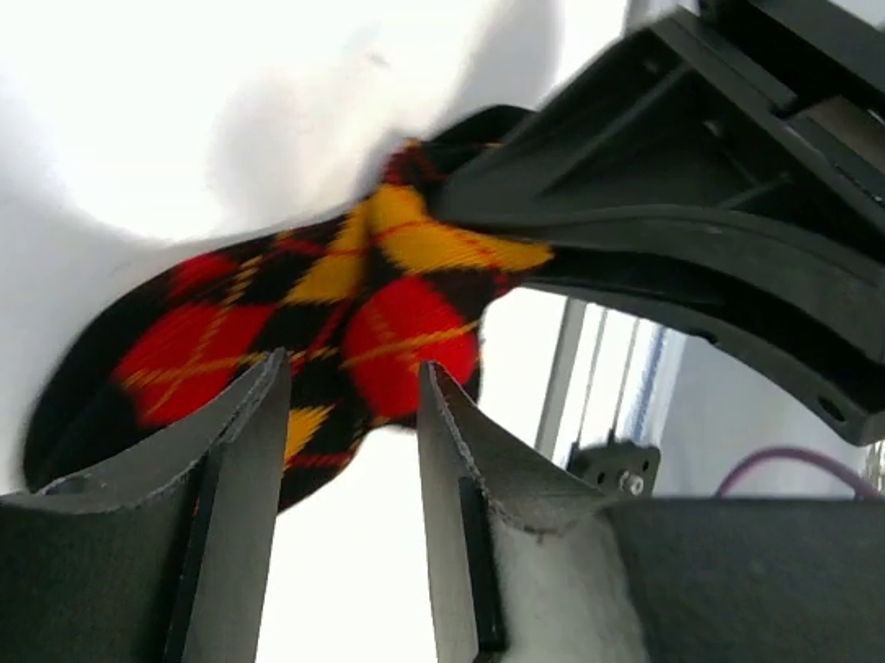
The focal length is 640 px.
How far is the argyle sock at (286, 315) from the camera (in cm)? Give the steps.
Real size: about 7.1 cm
Edges: (248, 242), (357, 447)
Size in pixels = sqrt((357 - 248)^2 + (447 - 242)^2) = 232 px
Distance = focal length * real size / size in pixels = 640 * 7.1 / 232 = 19.6 cm
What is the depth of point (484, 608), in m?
0.059
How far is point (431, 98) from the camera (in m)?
0.209
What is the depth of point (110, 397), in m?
0.154
